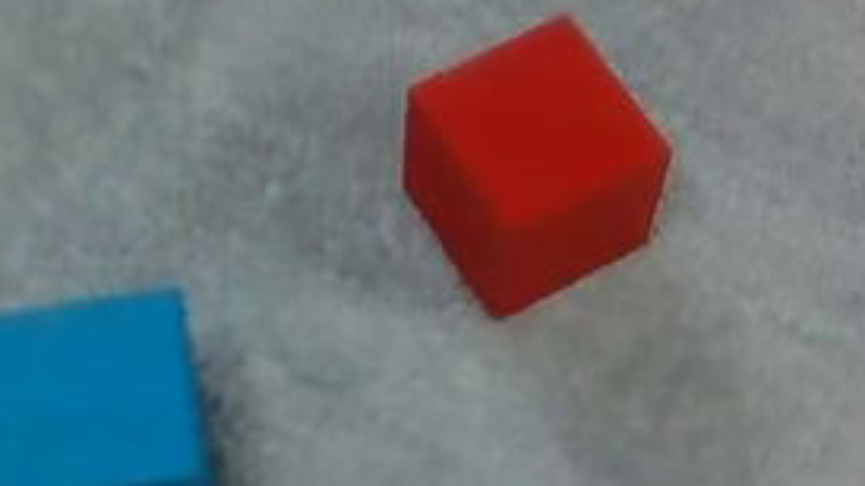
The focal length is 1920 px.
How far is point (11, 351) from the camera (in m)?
0.336
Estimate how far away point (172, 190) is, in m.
0.401
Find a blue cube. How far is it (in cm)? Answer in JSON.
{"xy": [86, 405], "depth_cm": 33.2}
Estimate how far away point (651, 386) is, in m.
0.385
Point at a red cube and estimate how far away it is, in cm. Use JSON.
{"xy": [538, 162], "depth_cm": 36.5}
